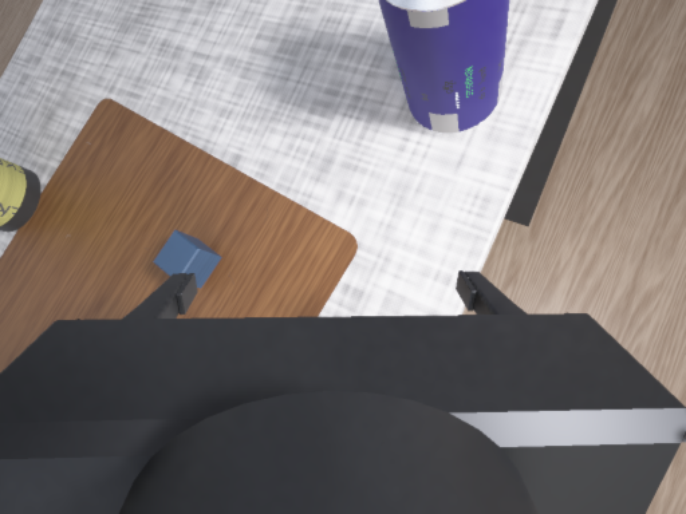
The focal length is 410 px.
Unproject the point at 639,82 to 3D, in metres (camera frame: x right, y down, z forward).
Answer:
(0.809, -0.477, 1.121)

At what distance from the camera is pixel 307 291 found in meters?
0.30

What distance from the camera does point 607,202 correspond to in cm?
108.0

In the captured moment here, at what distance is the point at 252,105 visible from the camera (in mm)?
358

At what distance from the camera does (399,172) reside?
0.989 feet

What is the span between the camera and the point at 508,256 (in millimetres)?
1128

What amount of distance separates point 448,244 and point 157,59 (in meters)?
0.34

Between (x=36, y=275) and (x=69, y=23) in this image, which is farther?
(x=69, y=23)

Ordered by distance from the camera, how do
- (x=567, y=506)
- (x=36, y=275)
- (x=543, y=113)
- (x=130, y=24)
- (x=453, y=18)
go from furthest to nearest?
1. (x=130, y=24)
2. (x=36, y=275)
3. (x=543, y=113)
4. (x=453, y=18)
5. (x=567, y=506)

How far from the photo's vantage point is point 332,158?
0.32m

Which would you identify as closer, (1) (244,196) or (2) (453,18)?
(2) (453,18)

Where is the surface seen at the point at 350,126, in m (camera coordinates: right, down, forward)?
(0.006, -0.103, 0.323)

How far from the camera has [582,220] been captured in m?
1.09

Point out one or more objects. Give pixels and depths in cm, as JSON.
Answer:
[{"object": "cube", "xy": [186, 257], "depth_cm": 30.6}, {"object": "can", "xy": [449, 58], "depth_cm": 21.6}]

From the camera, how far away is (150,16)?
42.4cm

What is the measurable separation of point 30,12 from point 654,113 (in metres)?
2.77

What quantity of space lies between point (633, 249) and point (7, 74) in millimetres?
1272

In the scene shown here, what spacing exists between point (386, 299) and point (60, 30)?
48.9cm
